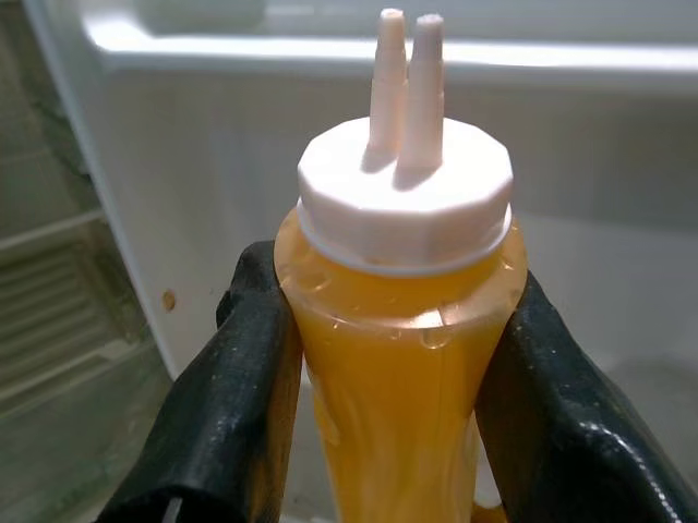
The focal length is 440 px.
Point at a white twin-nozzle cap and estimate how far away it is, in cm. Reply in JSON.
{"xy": [406, 187], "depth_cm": 6.0}
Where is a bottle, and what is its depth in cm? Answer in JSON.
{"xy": [400, 253], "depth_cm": 6.0}
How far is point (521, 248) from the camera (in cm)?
7.3
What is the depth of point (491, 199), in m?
0.060
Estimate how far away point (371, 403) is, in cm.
7.4
